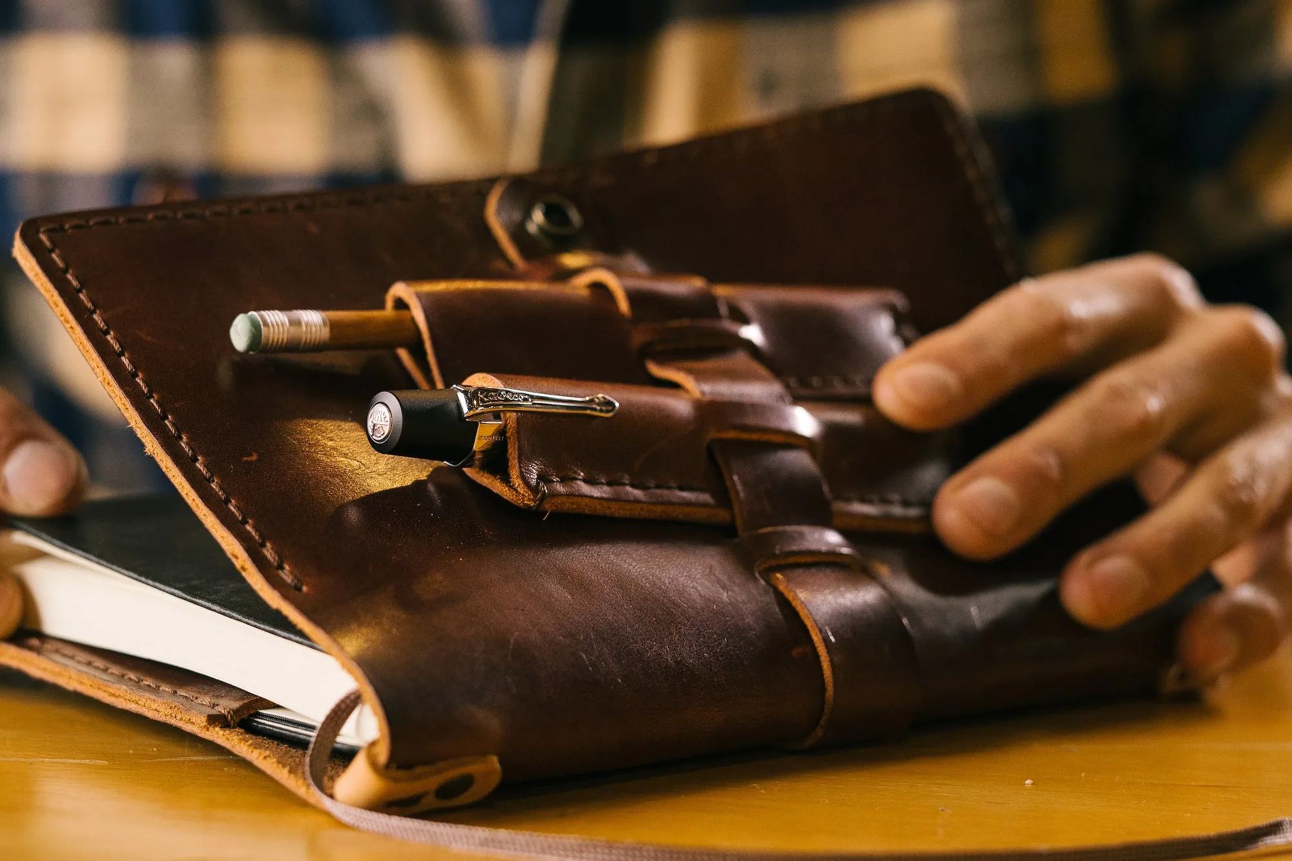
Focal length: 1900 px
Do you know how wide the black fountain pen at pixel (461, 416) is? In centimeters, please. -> 1.4 centimeters
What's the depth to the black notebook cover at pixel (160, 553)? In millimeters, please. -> 400 millimeters
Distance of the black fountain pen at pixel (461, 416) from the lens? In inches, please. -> 14.0 inches
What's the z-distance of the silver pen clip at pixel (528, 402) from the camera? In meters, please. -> 0.361 meters
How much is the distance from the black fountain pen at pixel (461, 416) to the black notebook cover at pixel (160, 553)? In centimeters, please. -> 8.6 centimeters
